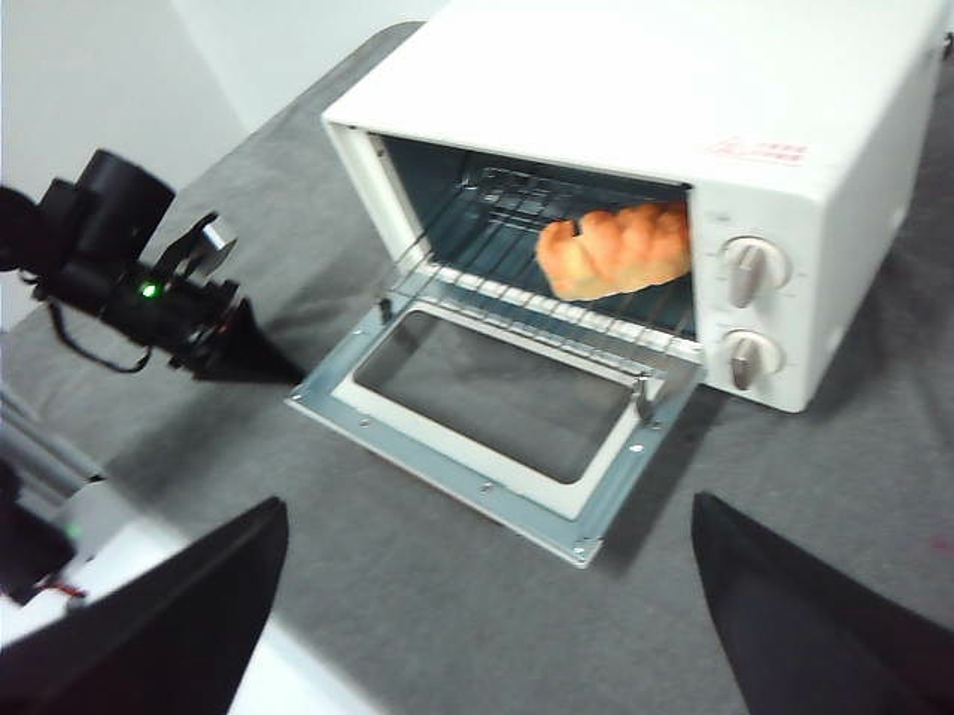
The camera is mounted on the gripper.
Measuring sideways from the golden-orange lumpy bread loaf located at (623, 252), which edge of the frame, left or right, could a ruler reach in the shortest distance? right
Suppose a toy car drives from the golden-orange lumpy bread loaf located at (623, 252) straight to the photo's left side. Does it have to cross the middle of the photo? yes
